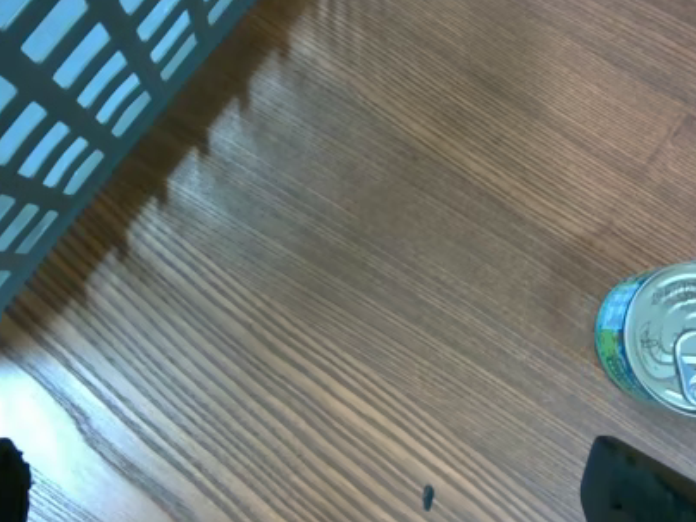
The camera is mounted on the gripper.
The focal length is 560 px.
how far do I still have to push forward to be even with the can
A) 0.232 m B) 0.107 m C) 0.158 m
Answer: C
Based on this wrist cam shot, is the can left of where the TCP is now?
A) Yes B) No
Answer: B
